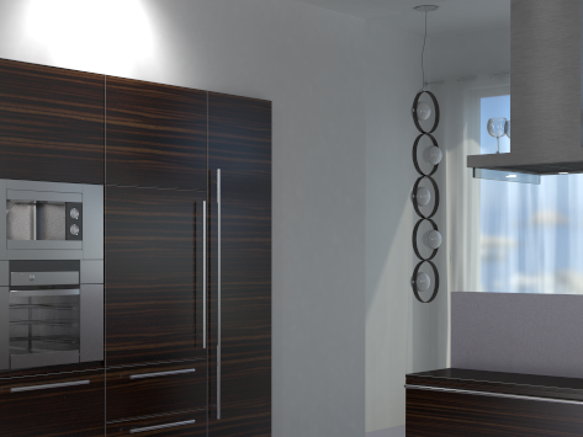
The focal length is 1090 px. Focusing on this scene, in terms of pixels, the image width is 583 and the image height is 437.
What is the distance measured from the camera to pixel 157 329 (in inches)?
244

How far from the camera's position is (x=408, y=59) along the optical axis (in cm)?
990

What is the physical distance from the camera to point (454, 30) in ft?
32.2

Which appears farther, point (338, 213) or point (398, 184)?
point (398, 184)

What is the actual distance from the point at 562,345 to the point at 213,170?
7.37ft

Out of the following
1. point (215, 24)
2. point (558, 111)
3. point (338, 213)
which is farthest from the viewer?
point (338, 213)

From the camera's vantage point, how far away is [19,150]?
548 cm

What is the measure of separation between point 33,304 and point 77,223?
51 centimetres

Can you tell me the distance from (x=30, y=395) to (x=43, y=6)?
202 cm

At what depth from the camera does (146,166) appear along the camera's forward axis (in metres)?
6.15

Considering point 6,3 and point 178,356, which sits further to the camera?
point 178,356

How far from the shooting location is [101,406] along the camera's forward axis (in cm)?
585

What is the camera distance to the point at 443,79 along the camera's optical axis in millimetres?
9987

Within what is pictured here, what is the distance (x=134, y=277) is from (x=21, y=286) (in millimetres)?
637

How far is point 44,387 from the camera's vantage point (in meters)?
5.50

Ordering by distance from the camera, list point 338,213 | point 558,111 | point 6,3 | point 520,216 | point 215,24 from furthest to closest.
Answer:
point 520,216, point 338,213, point 215,24, point 558,111, point 6,3

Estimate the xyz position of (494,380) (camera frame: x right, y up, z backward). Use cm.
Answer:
(107, -86, -578)

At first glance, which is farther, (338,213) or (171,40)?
(338,213)

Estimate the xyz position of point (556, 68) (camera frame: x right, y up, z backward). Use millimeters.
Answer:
(1454, 824, -6152)

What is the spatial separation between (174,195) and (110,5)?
3.69ft

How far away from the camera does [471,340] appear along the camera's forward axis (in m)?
6.36

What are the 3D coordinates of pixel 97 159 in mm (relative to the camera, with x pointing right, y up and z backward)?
(-1047, 320, -5879)

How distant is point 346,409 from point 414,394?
1688 mm
